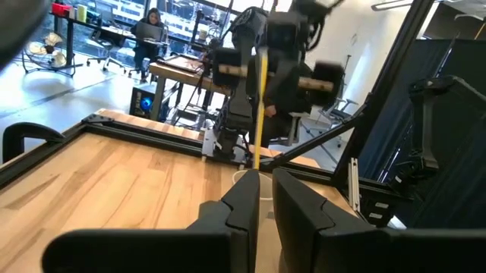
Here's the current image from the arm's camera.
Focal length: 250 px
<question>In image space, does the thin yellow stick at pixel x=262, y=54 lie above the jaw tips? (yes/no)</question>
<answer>Yes.</answer>
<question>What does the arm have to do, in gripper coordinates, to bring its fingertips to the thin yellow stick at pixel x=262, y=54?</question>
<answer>Right: 1.3 cm, then up: 5.0 cm, then forward: 26.4 cm.</answer>
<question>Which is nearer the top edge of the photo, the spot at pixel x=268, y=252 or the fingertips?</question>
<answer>The fingertips.</answer>
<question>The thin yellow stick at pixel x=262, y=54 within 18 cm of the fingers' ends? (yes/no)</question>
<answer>No.</answer>
